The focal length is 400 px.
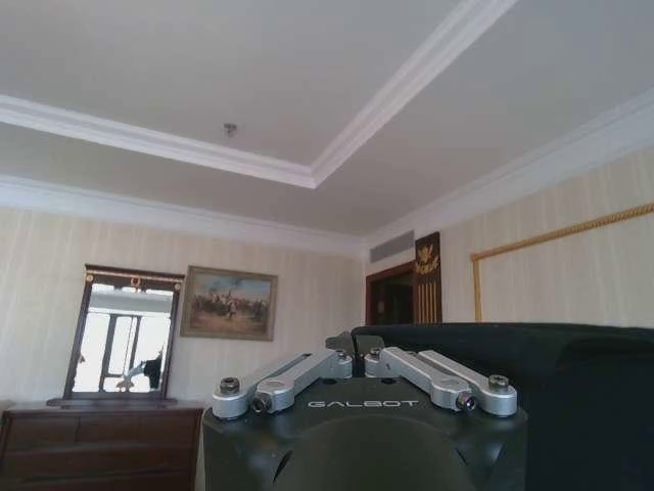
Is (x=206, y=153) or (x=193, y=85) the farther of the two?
(x=206, y=153)

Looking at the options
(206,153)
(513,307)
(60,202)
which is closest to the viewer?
(513,307)

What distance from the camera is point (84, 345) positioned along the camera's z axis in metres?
3.00

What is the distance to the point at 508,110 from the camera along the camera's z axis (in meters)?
2.03

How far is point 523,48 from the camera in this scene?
162.3 cm

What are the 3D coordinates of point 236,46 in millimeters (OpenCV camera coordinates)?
(-421, -933, 1825)

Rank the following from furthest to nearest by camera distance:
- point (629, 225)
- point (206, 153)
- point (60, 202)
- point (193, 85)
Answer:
point (60, 202)
point (206, 153)
point (193, 85)
point (629, 225)

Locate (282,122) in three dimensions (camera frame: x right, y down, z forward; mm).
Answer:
(-278, -774, 2415)

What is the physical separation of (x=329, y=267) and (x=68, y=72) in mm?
2644

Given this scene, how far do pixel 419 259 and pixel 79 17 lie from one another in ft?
8.71

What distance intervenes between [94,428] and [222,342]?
1.14m

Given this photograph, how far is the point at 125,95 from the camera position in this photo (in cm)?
221.2

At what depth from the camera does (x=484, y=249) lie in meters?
2.71

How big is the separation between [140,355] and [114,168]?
1441 millimetres

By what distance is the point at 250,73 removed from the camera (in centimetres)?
199.9

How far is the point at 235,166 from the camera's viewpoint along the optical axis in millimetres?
2803

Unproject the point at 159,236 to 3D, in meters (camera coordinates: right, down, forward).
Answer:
(-1.446, -0.124, 3.439)

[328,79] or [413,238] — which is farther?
[413,238]

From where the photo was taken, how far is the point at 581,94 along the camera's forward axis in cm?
188.5

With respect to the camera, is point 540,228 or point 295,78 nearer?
point 295,78

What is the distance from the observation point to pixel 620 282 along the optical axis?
189.5cm

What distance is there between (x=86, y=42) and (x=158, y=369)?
2339 millimetres

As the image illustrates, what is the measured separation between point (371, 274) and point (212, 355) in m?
1.70
